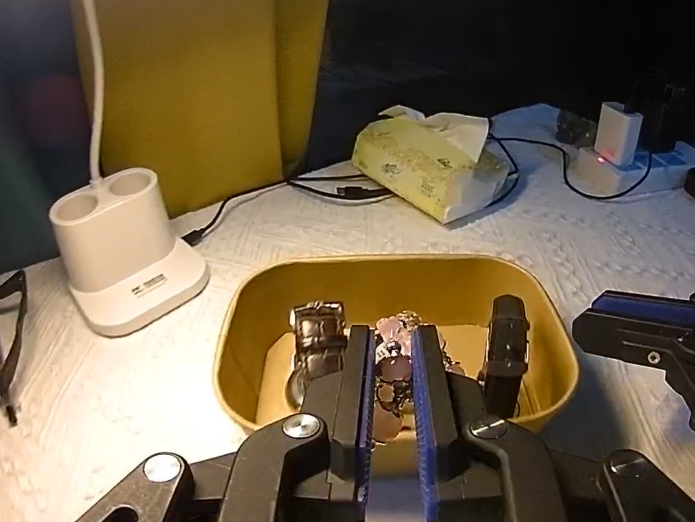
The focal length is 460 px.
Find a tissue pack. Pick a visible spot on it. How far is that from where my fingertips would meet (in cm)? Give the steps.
Where the fingertips would meet: pixel (391, 336), depth ≈ 13.1 cm
Tissue pack: pixel (434, 168), depth ≈ 36.8 cm
Ahead = object depth - fingertip depth = 36.8 - 13.1 = 23.7 cm
Right of the fingertips ≈ 3.5 cm
Down from the fingertips ≈ -7.5 cm
Distance = sqrt(ahead^2 + right^2 + down^2) = sqrt(23.7^2 + 3.5^2 + (-7.5)^2) = 25.1 cm
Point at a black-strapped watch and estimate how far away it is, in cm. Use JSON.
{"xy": [504, 349], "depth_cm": 17.5}
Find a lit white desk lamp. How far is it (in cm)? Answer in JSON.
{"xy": [131, 253], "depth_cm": 29.4}
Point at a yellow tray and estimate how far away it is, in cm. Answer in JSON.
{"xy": [397, 268], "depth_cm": 26.0}
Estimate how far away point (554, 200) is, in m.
0.43
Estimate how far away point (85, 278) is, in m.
0.27
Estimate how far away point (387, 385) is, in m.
0.12
